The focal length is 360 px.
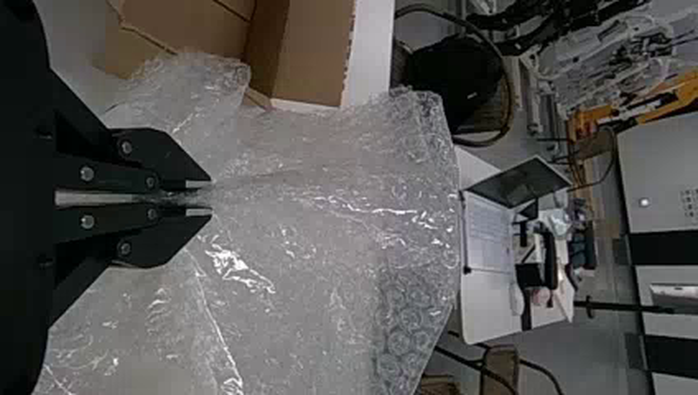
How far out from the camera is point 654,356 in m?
7.404

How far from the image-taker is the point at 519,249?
1290 mm

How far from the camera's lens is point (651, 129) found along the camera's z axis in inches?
313.08

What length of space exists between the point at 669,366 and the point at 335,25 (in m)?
10.055

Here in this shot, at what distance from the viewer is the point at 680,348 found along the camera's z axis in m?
7.187

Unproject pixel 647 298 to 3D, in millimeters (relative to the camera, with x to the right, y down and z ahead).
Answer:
(6425, 2259, 7767)

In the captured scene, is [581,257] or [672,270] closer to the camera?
[581,257]

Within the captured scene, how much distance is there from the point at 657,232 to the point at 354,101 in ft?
32.116

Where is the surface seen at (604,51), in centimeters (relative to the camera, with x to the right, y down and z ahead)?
(288.9, -166.5, 408.9)

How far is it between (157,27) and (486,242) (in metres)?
1.057

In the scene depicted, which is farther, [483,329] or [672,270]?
[672,270]

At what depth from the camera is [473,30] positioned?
57.06 inches

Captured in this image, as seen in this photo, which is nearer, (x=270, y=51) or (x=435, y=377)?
(x=270, y=51)

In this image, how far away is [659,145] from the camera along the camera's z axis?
7828 mm

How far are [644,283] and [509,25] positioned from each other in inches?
314.32

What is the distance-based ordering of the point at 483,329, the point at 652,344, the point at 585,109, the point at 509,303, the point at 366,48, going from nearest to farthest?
the point at 366,48 < the point at 483,329 < the point at 509,303 < the point at 585,109 < the point at 652,344

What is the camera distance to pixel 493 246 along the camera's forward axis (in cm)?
119.9

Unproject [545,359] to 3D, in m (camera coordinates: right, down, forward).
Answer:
(2.114, 1.815, 3.923)

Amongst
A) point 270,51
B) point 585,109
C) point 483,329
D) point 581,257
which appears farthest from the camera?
point 585,109

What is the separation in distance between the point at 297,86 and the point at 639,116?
20.653ft

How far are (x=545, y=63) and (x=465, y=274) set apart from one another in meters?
4.409

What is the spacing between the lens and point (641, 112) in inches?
194.63

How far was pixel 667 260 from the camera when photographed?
7601 millimetres
